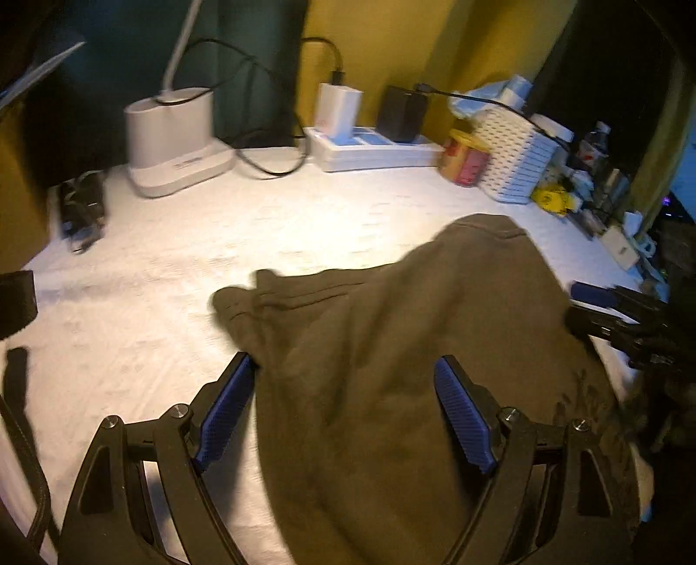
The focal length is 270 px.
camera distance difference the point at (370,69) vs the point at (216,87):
31mm
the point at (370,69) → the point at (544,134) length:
231mm
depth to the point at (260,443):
85mm
